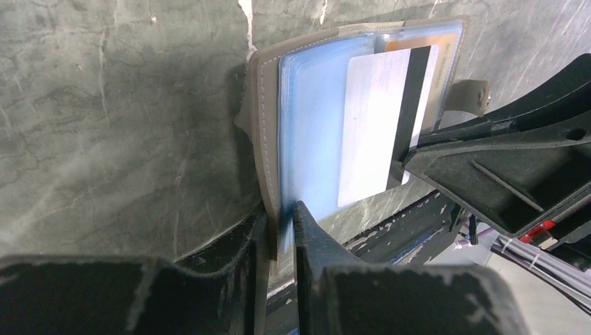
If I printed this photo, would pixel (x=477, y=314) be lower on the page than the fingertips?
Yes.
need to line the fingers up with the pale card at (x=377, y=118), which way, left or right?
I'd say right.
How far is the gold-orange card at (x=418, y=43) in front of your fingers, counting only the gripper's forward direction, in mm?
61 mm in the pointing direction.
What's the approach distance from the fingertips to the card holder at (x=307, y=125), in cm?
The card holder at (x=307, y=125) is 1.7 cm ahead.
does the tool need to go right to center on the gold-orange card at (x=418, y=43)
Yes
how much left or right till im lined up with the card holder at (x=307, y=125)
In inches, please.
I'd say 0.5 in to the right.
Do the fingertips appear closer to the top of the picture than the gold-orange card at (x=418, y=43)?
No.
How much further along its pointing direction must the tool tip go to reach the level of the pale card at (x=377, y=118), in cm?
That'd be 3.9 cm.
